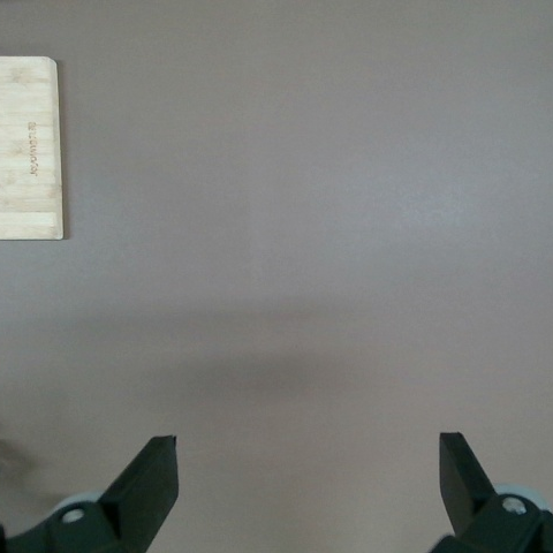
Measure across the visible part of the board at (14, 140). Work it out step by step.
Actual span ~ 24.0 cm
Edges: (14, 57), (14, 239)
Apparent span = 239 - 57 = 182 px
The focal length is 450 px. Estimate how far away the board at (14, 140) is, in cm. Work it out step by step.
Distance = focal length * actual span / apparent span = 450 * 24.0 / 182 = 59.3 cm
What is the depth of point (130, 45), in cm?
59.2
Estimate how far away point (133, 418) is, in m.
0.628
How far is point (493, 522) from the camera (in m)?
0.099
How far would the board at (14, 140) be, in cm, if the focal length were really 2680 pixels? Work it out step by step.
Distance = focal length * actual span / apparent span = 2680 * 24.0 / 182 = 353.4 cm
